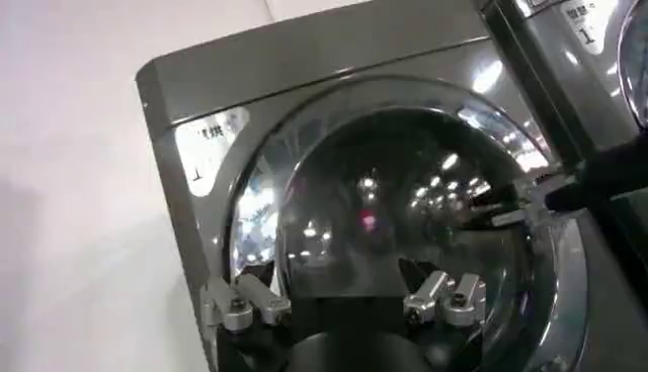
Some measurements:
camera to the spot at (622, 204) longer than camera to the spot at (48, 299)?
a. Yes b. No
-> b. No
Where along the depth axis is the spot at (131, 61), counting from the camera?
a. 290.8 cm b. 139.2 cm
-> b. 139.2 cm
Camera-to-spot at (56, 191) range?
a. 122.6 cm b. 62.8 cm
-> a. 122.6 cm
